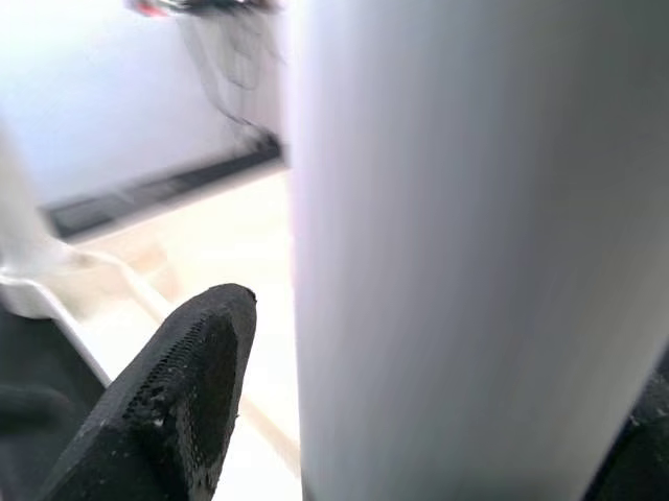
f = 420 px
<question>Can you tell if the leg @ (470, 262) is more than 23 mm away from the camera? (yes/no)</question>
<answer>yes</answer>
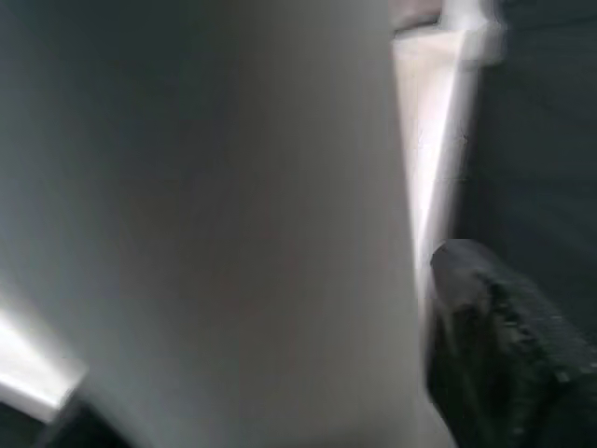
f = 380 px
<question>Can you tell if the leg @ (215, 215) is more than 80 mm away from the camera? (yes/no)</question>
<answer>no</answer>
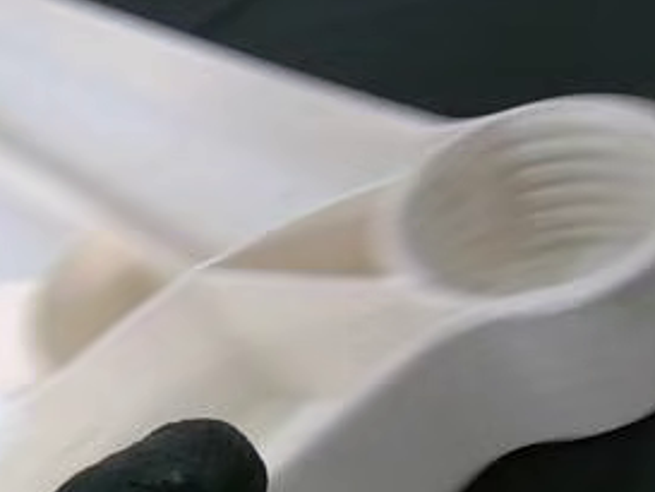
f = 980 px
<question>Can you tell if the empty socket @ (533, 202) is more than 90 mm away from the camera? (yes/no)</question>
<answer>yes</answer>
